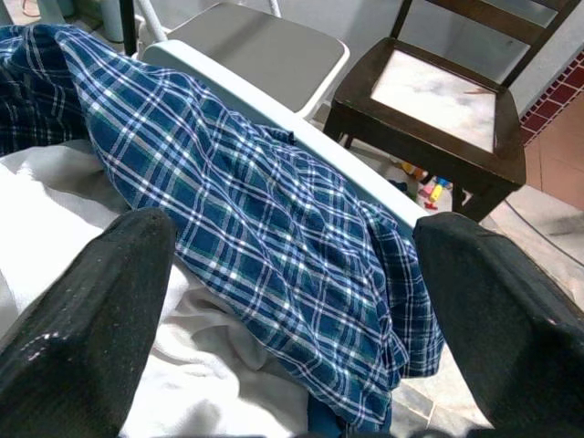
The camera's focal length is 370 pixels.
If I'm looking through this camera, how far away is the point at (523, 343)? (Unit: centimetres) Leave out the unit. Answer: 6.3
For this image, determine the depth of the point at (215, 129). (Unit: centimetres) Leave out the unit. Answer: 20.0
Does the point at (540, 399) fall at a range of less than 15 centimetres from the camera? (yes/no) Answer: yes
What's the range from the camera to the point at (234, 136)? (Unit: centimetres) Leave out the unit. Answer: 20.0
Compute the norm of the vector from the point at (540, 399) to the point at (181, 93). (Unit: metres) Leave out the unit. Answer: 0.184
